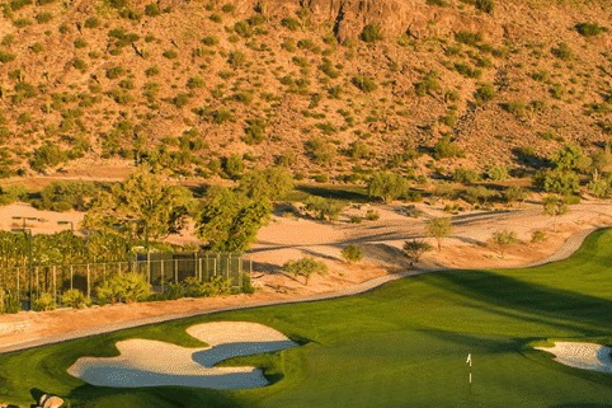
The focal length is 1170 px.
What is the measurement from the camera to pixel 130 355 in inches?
1770

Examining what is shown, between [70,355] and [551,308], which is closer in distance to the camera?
[70,355]

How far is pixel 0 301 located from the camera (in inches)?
2026

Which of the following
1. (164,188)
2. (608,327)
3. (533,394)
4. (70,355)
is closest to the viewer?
(533,394)

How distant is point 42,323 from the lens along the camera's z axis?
50384 millimetres

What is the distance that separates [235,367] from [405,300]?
19.4m

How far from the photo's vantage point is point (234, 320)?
51.8 m

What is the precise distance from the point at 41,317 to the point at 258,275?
52.5 ft

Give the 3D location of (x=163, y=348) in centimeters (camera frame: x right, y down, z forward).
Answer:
(-570, 578, 4621)

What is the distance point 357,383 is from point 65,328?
16.1m

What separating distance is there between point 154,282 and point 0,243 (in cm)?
866

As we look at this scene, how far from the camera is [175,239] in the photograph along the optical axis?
7731 cm

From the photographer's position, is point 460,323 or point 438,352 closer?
point 438,352

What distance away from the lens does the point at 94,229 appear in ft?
206

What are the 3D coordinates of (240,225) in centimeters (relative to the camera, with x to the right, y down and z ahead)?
(-350, 118, 6227)

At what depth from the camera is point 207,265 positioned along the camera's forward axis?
6032 centimetres

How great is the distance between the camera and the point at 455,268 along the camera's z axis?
7209cm

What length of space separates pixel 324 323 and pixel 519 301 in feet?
45.3

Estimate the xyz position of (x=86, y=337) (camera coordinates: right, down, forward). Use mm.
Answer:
(-9012, 5493, 47648)

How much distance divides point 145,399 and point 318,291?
84.9 feet

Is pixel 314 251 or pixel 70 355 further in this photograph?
pixel 314 251

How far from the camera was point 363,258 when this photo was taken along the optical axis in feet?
238

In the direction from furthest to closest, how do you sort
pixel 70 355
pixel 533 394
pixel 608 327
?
pixel 608 327 > pixel 70 355 > pixel 533 394
